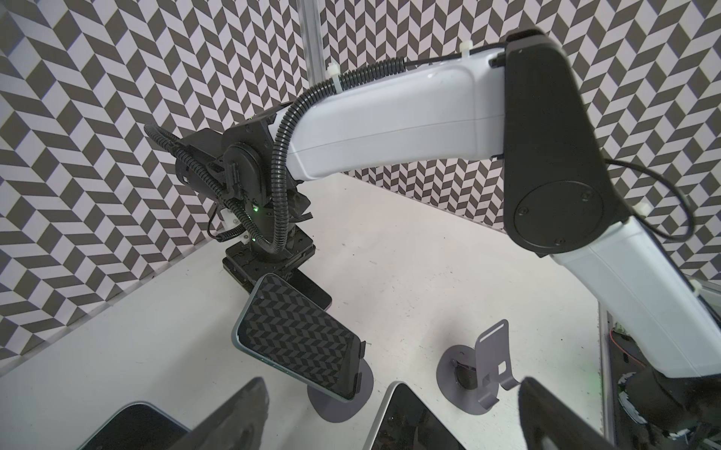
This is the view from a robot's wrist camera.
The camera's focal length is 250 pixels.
Q1. In this image, is pixel <673, 294> over 20 inches away from the camera?
A1. No.

Q2. Along the viewing direction, how far away is pixel <339, 215>, in inches? No need to be exact.
A2. 23 inches.

Q3. Depth of pixel <196, 163> from the viewer, in inches? No need to be exact.
A3. 11 inches.

